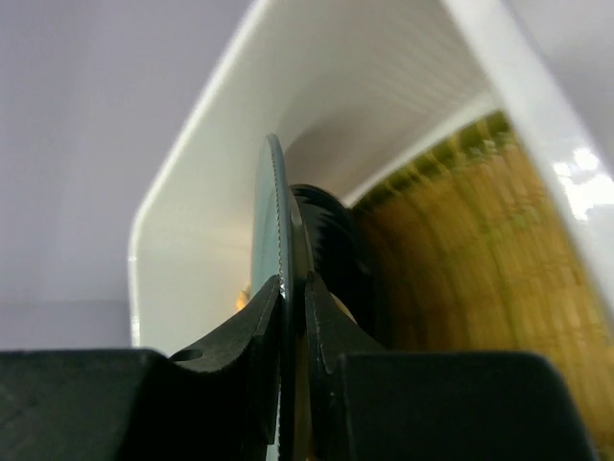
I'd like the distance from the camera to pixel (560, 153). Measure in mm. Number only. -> 87
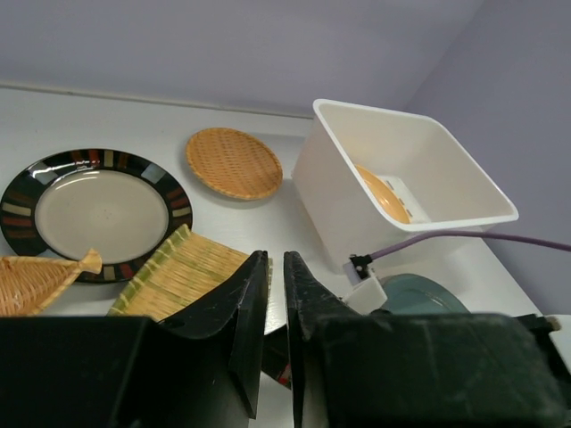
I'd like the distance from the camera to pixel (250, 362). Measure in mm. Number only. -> 100
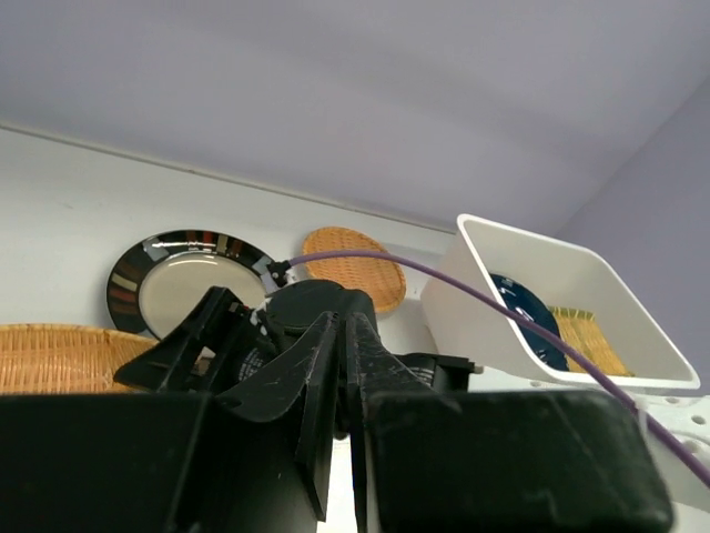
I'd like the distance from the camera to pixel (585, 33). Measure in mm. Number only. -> 691
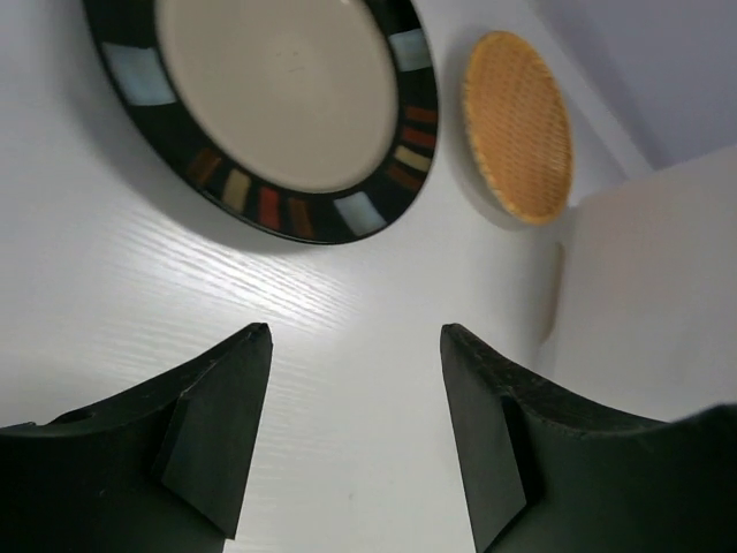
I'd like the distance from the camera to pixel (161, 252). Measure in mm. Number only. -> 218
